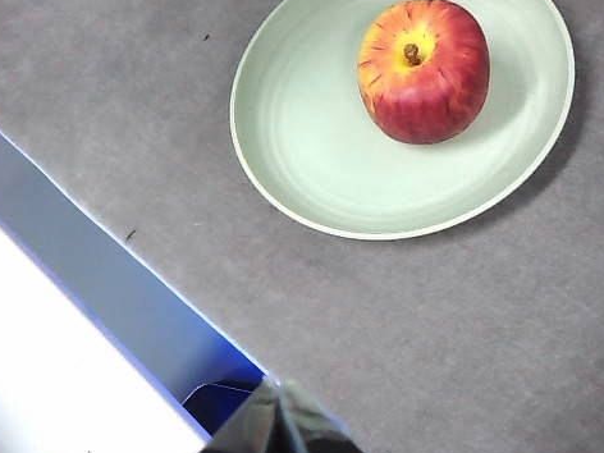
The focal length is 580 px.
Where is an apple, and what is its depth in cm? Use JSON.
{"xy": [422, 69], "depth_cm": 28.9}
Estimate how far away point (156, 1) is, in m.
0.448
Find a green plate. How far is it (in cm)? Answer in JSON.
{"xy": [307, 133], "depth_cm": 37.1}
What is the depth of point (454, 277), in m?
0.321
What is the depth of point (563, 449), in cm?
28.1
